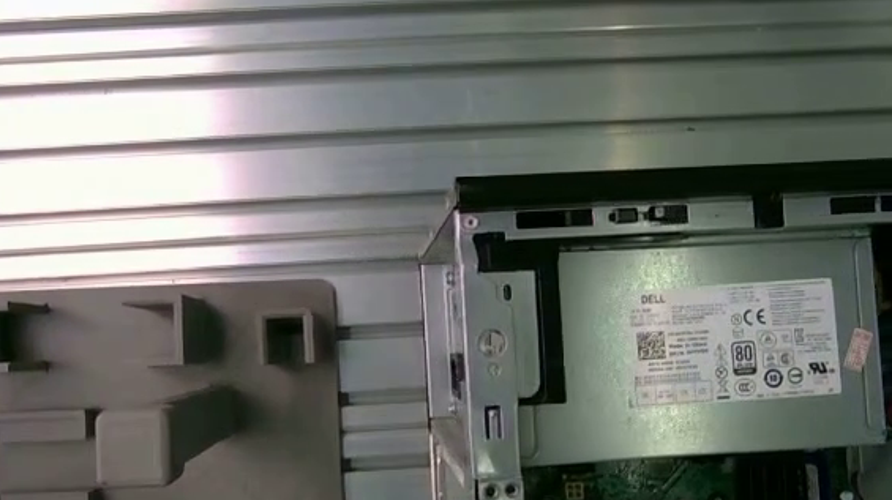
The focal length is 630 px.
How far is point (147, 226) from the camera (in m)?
0.379
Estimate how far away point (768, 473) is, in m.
0.362
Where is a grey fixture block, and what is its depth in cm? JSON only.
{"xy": [146, 445], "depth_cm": 23.1}
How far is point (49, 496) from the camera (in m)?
0.357
